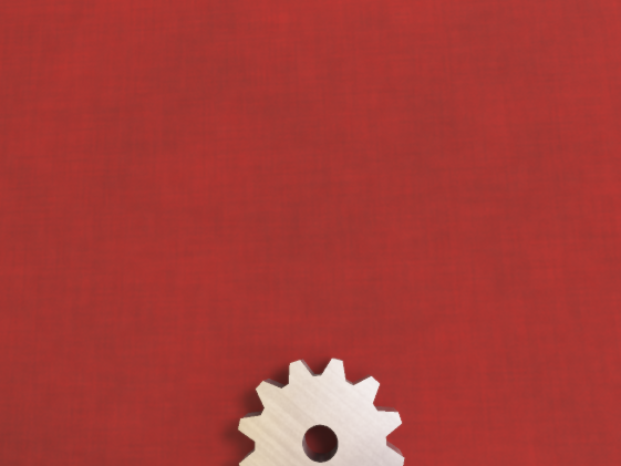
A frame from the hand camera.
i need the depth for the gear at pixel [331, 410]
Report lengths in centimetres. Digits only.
15.9
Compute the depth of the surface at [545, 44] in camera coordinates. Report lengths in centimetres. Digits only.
18.8
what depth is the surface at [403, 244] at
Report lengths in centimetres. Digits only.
17.9
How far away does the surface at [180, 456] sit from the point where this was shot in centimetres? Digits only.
17.2
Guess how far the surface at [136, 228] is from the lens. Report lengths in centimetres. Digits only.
18.3
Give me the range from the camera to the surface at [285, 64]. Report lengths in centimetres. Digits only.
19.0
